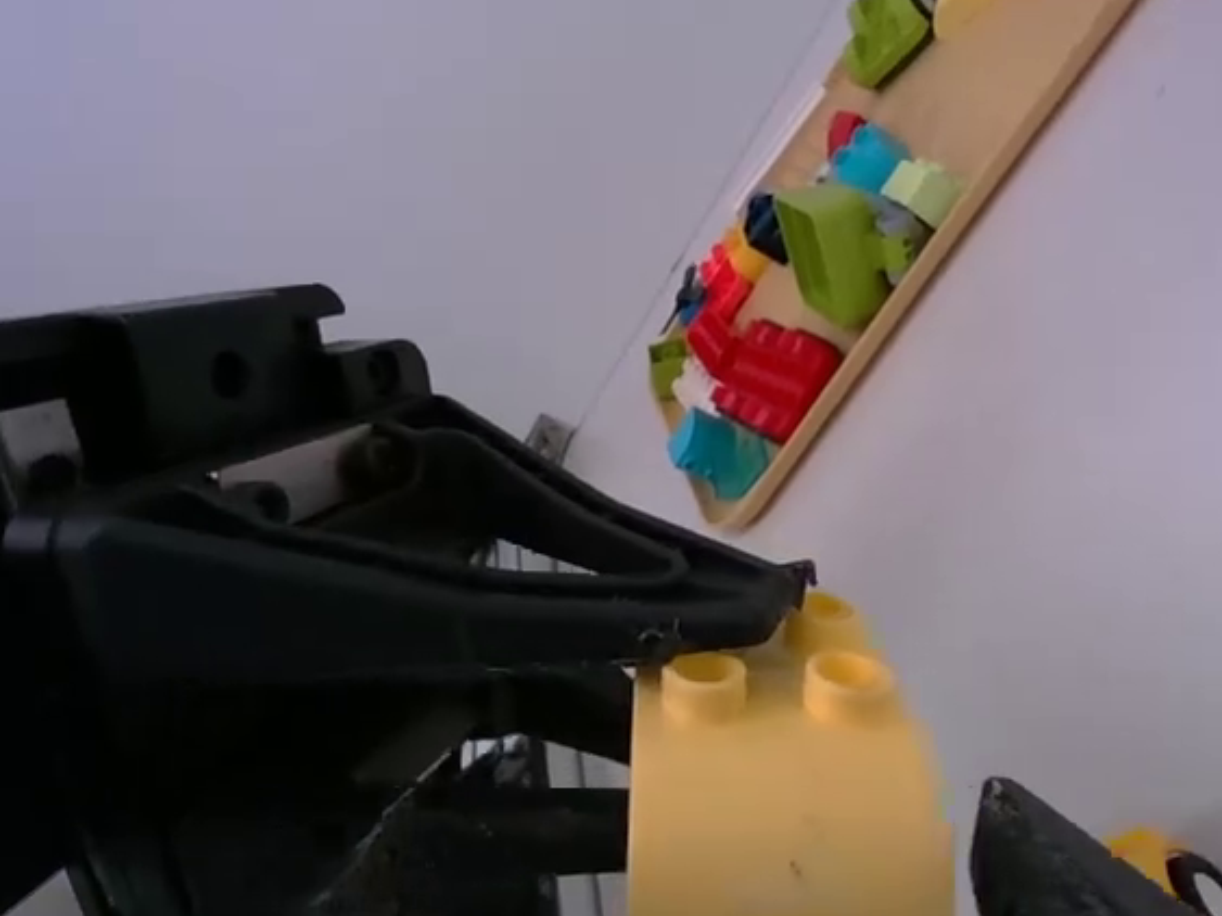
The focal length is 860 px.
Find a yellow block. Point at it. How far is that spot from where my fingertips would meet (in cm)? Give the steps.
Where the fingertips would meet: at (703, 832), depth ≈ 9.5 cm
Yellow block: at (791, 867), depth ≈ 8.0 cm
Ahead = object depth − fingertip depth = 8.0 − 9.5 = -1.5 cm
Right of the fingertips ≈ 0.8 cm
Down from the fingertips ≈ -0.2 cm
Distance = √(ahead² + right² + down²) = √((-1.5)² + 0.8² + (-0.2)²) = 1.7 cm
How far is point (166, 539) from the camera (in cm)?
9.8
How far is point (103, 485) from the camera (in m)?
0.115
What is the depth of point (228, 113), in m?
0.661
